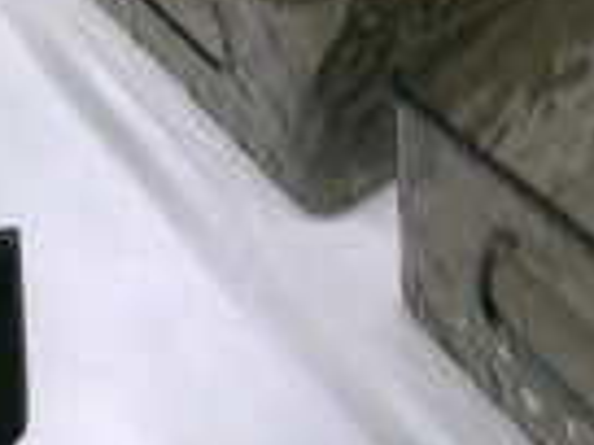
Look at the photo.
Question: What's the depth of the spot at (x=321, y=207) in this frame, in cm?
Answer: Its depth is about 26.2 cm.

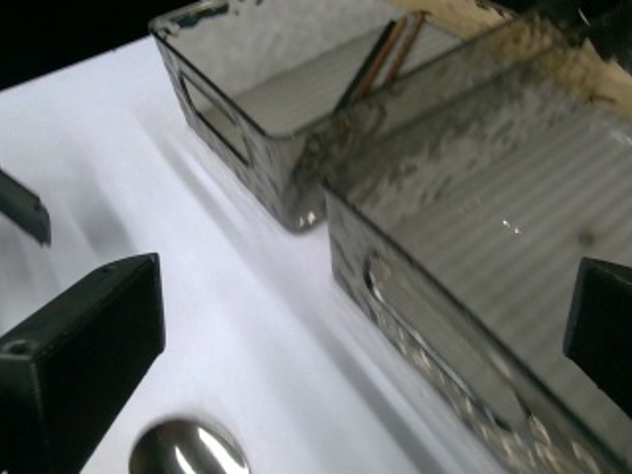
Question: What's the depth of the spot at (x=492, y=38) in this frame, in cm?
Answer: Its depth is about 24.9 cm.

